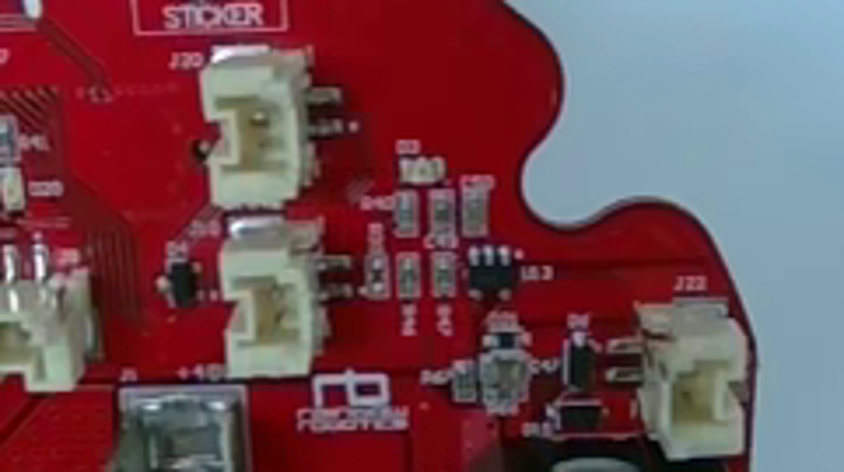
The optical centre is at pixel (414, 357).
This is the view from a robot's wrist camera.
Report x, y, z in centimetres for the white connector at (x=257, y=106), relative to the camera, with axes x right, y down, z forward.
(-1.1, -1.7, 9.5)
